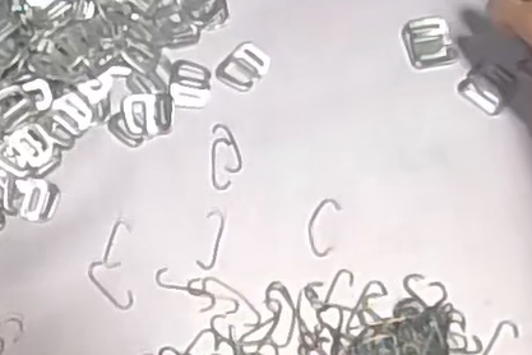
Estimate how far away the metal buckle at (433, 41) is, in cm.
56.1
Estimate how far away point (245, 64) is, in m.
0.547
